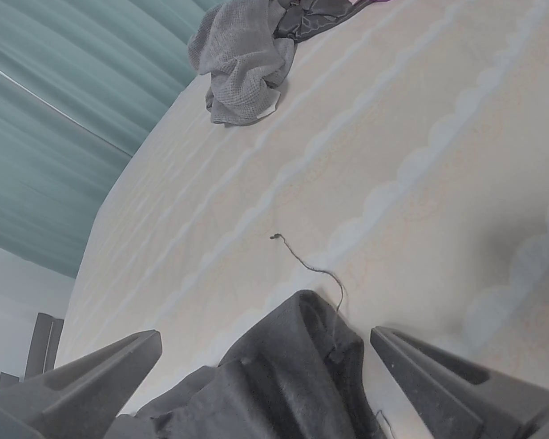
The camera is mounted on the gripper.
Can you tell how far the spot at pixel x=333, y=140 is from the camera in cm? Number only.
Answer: 17.2
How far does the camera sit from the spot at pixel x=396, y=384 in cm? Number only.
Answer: 8.1
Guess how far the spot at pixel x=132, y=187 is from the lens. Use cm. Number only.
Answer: 61.5
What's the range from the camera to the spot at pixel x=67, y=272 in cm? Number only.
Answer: 176.6
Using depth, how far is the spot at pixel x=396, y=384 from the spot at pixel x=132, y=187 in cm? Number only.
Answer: 73.7
